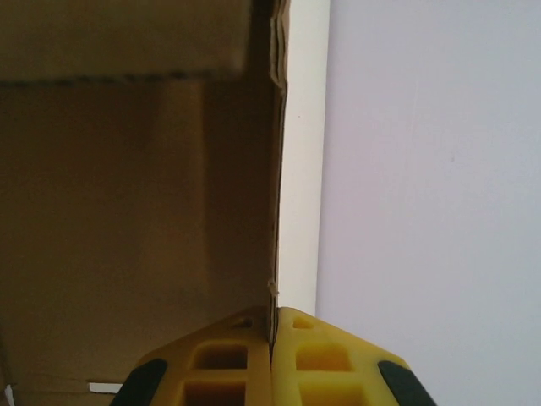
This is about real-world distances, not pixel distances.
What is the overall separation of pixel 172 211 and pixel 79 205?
35mm

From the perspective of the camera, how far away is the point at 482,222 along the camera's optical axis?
17.21 inches

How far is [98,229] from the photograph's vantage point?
12.3 cm

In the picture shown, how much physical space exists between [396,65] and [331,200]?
210 mm

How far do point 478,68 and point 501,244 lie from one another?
0.227 metres

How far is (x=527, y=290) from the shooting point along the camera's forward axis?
44.1 centimetres

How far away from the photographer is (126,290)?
13.0 centimetres

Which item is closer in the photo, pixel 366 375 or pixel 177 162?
pixel 366 375

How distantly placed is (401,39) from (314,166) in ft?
0.629

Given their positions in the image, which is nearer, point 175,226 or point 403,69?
point 175,226

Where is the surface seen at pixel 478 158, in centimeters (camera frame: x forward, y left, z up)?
(41.3, -26.1, 5.5)

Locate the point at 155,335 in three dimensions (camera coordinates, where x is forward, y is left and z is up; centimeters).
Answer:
(13.6, 4.8, -5.5)

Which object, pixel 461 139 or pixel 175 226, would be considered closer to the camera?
pixel 175 226

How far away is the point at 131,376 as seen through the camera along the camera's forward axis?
5.9cm

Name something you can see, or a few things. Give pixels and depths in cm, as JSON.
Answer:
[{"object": "paper box", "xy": [127, 211], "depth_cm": 12.1}]

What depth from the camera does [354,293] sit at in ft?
1.825

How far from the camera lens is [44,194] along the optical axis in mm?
120

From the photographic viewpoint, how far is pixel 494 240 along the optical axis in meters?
0.438
